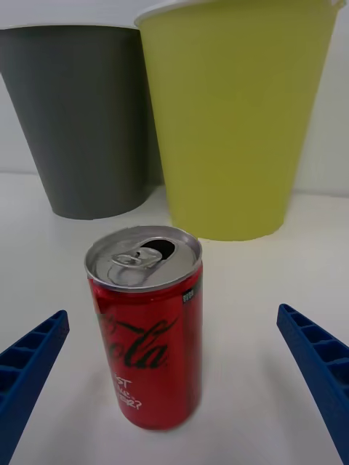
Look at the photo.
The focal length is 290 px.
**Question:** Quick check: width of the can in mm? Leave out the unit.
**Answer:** 47

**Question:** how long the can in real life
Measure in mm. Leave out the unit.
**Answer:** 108

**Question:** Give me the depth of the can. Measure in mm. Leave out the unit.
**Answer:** 114

